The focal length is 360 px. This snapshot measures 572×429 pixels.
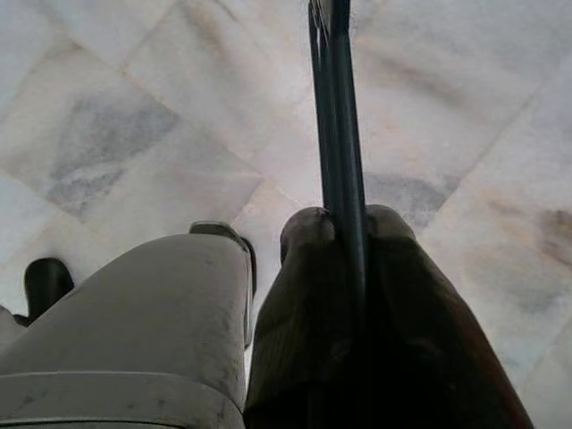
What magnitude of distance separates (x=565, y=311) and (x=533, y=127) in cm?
35.1

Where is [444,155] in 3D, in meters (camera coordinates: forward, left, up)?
(0.650, -0.289, 0.098)

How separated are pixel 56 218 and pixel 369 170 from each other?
0.546 meters

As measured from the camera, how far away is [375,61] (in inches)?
25.30

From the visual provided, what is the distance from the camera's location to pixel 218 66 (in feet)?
2.050

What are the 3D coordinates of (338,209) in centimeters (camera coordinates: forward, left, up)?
(7.8, -1.1, 0.0)

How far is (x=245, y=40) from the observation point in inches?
24.72

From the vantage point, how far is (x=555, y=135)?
66.8 centimetres

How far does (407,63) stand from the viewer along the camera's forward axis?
647mm

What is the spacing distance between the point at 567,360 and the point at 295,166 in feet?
2.070

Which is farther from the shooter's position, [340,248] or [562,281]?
[562,281]

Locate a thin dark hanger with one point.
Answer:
(336,116)

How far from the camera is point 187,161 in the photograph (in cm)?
62.2

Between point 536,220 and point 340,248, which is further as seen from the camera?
point 536,220

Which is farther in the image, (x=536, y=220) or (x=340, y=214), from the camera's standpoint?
(x=536, y=220)

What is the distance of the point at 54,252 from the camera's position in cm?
60.8

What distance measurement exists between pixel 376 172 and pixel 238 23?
358mm

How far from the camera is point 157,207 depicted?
619mm
